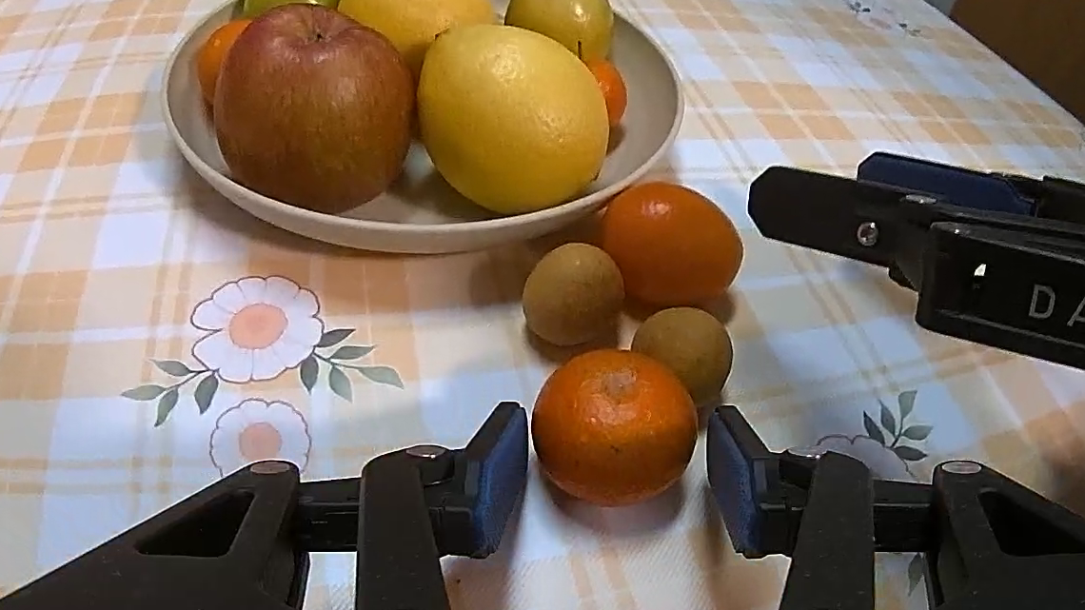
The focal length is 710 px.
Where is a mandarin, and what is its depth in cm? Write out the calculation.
Position in the image: (615, 422)
Opposite edges: (614, 349), (614, 505)
Apparent size = 505 - 349 = 156 px
True size: about 3.4 cm
Depth = focal length * true size / apparent size = 710 * 3.4 / 156 = 15.5 cm
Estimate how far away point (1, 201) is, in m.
0.188
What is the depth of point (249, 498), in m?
0.085
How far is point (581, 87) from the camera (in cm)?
21.3
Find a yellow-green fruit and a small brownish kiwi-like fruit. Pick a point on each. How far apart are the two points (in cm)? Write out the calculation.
Yellow-green fruit: pixel (509, 108), depth: about 19.9 cm
Small brownish kiwi-like fruit: pixel (572, 292), depth: about 19.0 cm
Gap across the image: about 5.5 cm
Depth gap = 19.9 - 19.0 = 0.9 cm
Distance = sqrt(gap across the image^2 + depth gap^2) = sqrt(5.5^2 + 0.9^2) = 5.6 cm
